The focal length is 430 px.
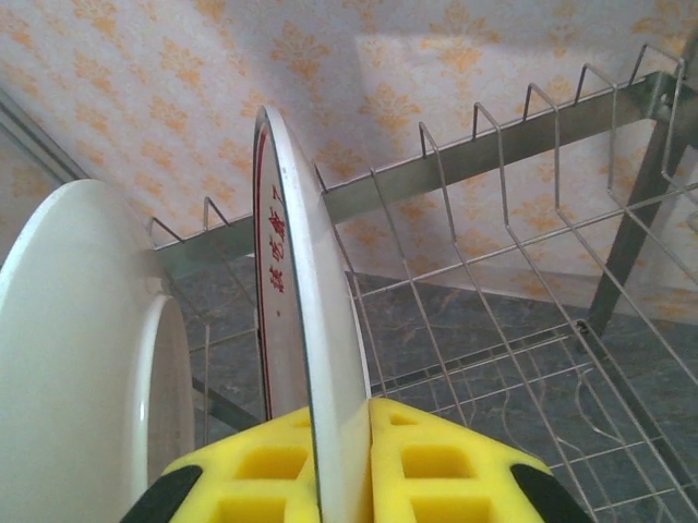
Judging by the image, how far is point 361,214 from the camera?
0.256 meters

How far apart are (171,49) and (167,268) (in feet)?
0.951

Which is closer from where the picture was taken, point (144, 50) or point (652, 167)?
point (652, 167)

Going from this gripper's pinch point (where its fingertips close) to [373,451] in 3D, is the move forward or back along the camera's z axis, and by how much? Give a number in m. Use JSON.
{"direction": "back", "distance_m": 0.026}

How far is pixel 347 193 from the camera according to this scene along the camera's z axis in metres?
0.241

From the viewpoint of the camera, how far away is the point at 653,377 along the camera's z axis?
456 mm

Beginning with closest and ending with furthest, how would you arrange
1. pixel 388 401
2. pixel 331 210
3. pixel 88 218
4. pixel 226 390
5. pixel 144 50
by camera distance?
pixel 388 401, pixel 88 218, pixel 331 210, pixel 144 50, pixel 226 390

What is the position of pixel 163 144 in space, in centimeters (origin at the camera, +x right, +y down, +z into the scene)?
(-25.4, -15.1, 56.4)

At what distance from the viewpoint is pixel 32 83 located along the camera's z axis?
0.552 m

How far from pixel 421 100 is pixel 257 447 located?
1.170 feet

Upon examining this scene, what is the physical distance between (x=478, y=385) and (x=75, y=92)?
0.607 metres

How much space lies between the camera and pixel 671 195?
0.261m

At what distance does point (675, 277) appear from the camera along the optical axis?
17.12 inches

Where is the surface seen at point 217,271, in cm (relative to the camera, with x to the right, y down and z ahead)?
(-23.4, 2.4, 73.3)

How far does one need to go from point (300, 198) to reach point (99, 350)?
7.6 centimetres

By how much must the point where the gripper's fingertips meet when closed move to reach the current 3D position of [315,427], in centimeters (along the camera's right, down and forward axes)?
(-0.5, -1.3, -3.8)

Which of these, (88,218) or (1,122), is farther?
(1,122)

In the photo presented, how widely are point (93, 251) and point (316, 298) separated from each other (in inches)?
3.43

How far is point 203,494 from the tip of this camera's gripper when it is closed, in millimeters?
42

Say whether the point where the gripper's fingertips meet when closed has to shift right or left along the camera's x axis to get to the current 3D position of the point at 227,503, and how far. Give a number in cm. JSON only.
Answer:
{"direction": "left", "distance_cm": 1.7}

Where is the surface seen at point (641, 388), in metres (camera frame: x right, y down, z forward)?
(0.310, 0.140, 0.453)

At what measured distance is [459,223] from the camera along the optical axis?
486 millimetres

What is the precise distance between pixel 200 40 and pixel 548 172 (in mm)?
350

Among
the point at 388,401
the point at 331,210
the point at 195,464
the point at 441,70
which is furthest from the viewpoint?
the point at 441,70

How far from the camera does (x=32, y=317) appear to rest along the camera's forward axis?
0.092 meters

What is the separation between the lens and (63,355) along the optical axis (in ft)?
0.321
